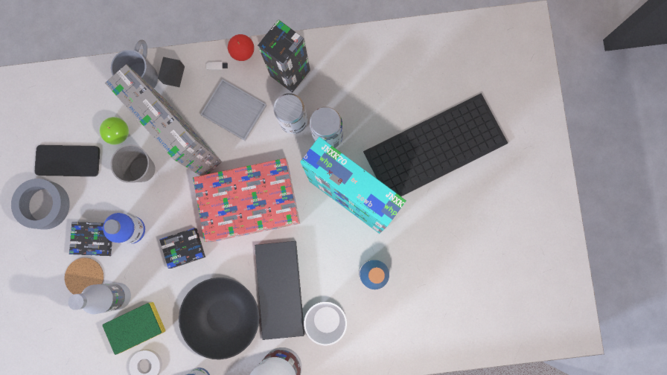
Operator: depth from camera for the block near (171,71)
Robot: 150 cm
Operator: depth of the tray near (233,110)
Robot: 153 cm
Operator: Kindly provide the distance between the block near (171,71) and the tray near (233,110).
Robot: 16 cm
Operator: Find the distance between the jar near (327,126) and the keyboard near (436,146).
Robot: 28 cm
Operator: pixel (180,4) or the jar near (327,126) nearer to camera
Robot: The jar near (327,126)
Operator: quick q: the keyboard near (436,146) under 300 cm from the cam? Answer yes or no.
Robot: Yes
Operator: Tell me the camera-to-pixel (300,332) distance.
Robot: 143 cm
